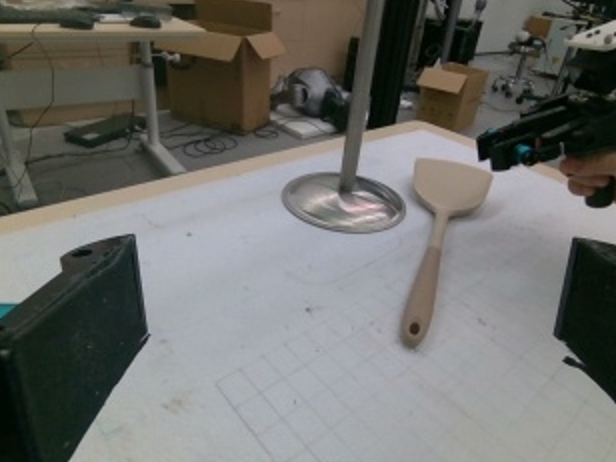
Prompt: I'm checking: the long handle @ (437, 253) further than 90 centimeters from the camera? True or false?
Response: False.

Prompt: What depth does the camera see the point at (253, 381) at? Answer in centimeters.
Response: 29 centimeters.

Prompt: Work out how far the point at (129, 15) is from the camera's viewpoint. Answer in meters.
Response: 1.59 meters.

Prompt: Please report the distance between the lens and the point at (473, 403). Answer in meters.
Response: 0.30 meters.

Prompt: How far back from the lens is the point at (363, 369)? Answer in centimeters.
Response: 31 centimeters.

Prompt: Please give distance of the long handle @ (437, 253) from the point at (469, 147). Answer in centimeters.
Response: 41 centimeters.

